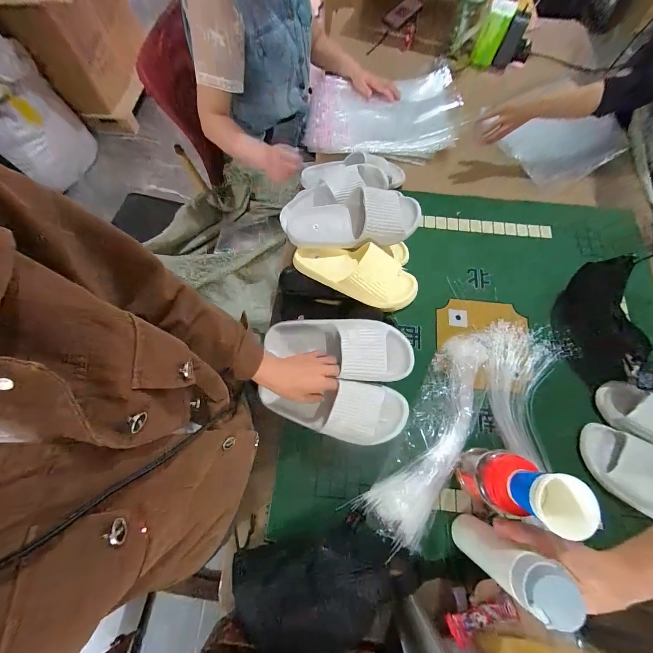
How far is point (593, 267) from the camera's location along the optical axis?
0.694m

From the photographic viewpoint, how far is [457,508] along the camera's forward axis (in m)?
0.556

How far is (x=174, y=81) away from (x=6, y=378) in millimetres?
958

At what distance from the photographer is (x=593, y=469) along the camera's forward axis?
1.836 ft

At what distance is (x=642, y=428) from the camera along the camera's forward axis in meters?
0.562

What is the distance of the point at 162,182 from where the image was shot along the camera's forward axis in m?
1.836

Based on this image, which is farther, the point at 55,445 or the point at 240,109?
the point at 240,109

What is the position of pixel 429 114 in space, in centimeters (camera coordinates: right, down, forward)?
(33.8, -69.6, 92.8)

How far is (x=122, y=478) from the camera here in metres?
0.221

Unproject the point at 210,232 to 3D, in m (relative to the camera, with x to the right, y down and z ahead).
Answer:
(-0.419, -0.339, 1.020)

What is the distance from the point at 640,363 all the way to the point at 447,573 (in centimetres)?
58.8

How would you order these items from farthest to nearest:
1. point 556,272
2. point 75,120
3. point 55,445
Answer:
point 75,120 → point 556,272 → point 55,445

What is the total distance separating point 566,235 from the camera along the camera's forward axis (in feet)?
2.520

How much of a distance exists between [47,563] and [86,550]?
0.074ft

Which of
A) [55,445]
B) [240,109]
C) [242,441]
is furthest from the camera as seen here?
[240,109]

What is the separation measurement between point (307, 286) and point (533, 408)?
577mm

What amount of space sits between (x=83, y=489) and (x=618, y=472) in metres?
0.831

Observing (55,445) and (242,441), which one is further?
(242,441)

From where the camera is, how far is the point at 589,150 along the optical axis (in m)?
0.857

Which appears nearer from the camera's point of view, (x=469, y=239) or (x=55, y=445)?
(x=55, y=445)

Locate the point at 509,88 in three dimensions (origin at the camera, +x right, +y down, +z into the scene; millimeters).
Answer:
(682, -886, 1052)

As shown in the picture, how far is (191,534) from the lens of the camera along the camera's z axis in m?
0.312

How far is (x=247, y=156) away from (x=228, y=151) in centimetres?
6.3
